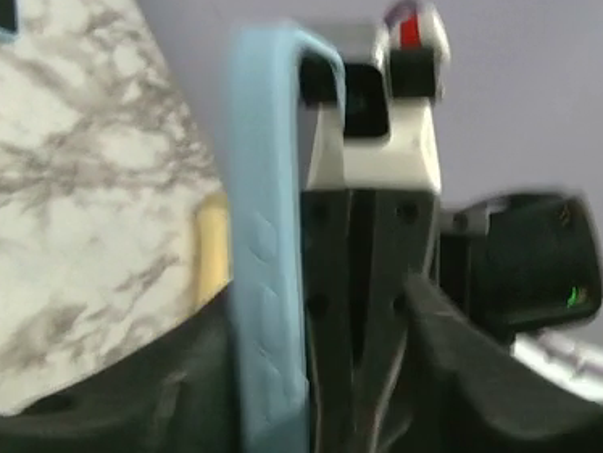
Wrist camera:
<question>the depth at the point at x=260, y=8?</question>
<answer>The range from the camera to the point at x=260, y=8 is 78.9 cm.</answer>
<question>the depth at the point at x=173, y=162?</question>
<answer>The range from the camera to the point at x=173, y=162 is 75.3 cm.</answer>
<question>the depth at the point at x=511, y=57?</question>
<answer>The range from the camera to the point at x=511, y=57 is 69.7 cm.</answer>
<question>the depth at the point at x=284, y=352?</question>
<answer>The range from the camera to the point at x=284, y=352 is 11.3 cm.</answer>
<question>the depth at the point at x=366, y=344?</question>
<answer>The range from the camera to the point at x=366, y=344 is 19.7 cm.</answer>
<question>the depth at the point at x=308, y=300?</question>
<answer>The range from the camera to the point at x=308, y=300 is 21.3 cm.</answer>
